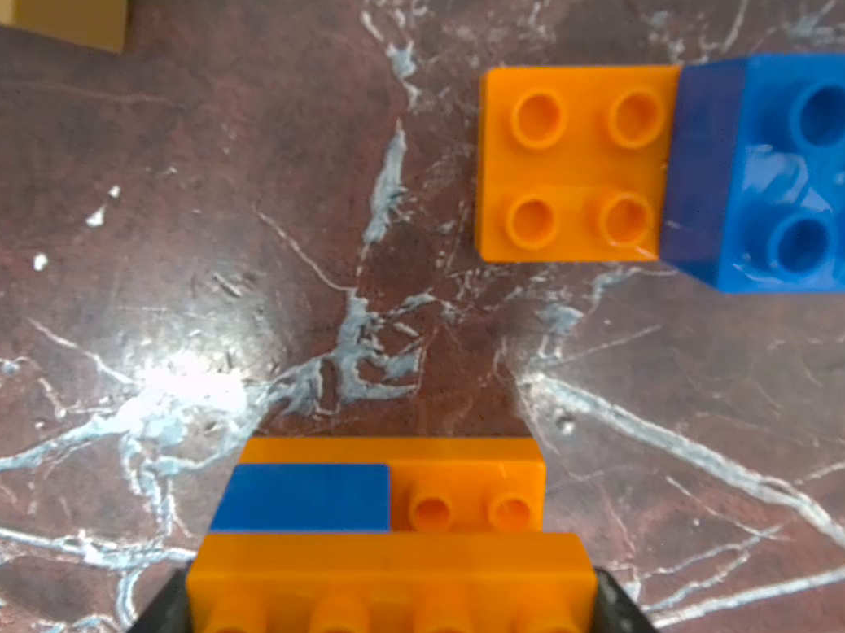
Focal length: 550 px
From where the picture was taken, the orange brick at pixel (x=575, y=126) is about 9 centimetres away.
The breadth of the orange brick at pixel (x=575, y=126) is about 3 centimetres.
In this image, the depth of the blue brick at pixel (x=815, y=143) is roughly 7 centimetres.
